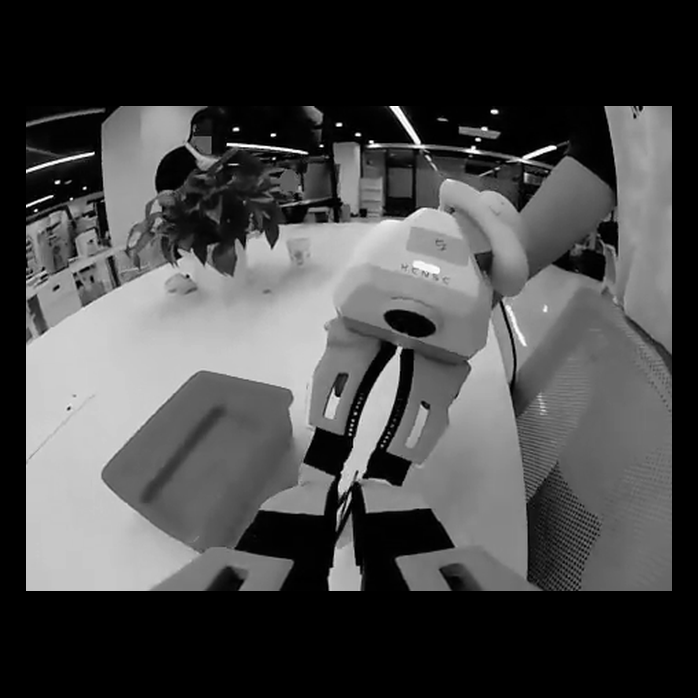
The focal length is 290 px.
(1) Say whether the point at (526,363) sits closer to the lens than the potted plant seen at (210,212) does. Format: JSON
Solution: {"answer": true}
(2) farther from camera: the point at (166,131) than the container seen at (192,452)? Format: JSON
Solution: {"answer": true}
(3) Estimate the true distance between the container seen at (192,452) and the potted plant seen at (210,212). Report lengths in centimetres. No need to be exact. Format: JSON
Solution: {"answer_cm": 43}
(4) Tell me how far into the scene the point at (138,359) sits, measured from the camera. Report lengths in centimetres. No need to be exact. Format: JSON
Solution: {"answer_cm": 40}
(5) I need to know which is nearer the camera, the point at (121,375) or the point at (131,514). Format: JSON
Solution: {"answer": "point at (131,514)"}
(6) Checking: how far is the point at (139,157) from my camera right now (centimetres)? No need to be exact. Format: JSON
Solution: {"answer_cm": 199}
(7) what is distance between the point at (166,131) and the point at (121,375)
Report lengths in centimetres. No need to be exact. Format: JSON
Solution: {"answer_cm": 346}
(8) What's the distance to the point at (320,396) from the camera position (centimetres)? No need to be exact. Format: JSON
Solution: {"answer_cm": 16}
